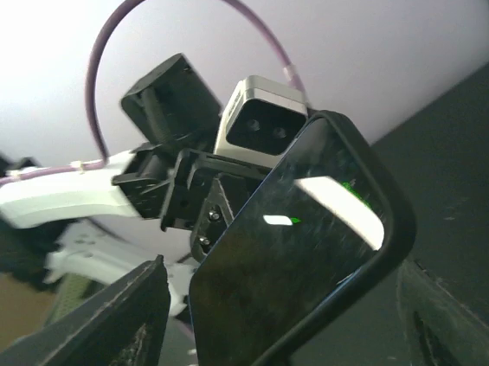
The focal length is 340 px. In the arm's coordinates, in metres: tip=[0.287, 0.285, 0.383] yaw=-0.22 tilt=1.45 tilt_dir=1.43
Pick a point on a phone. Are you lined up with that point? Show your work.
Phone: pixel (325, 227)
Where the gripper would land, going straight down: (328, 320)
Error right in the image ≈ 0.010 m
Error up in the image ≈ 0.025 m
Image right, in the arm's axes = (cos(yaw), sin(yaw)) = (cos(-0.22), sin(-0.22)) = (0.976, -0.218)
Image up, in the arm's axes = (-sin(yaw), cos(yaw)) = (0.218, 0.976)
Move = error right × image right + error up × image up = 0.010 × (0.976, -0.218) + 0.025 × (0.218, 0.976) = (0.015, 0.022) m
New position = tip + move = (0.287, 0.285) + (0.015, 0.022) = (0.302, 0.307) m
Distance to move = √(0.015² + 0.022²) = 0.027 m
Lined up (within 0.02 m)? 0.027 ≥ 0.02, so no
